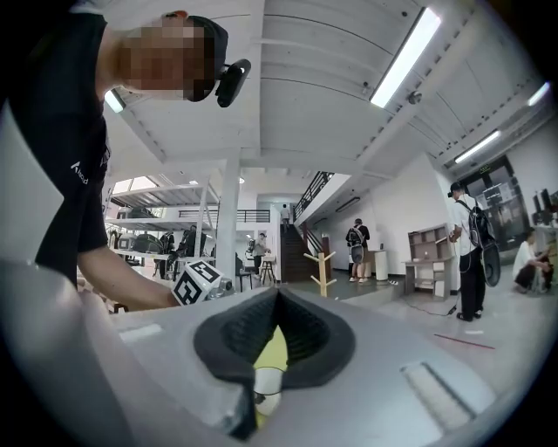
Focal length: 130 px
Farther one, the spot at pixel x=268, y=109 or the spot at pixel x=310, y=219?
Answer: spot at pixel x=310, y=219
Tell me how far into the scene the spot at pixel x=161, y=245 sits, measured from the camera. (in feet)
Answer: 5.4
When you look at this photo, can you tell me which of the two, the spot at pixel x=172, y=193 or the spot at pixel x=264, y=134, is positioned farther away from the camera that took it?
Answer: spot at pixel x=264, y=134
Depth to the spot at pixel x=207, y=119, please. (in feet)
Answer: 5.3
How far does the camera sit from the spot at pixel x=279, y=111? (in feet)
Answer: 5.3
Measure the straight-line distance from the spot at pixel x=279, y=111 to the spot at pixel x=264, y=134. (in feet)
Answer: 1.7
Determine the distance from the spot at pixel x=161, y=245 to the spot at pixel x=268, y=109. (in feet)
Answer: 8.6
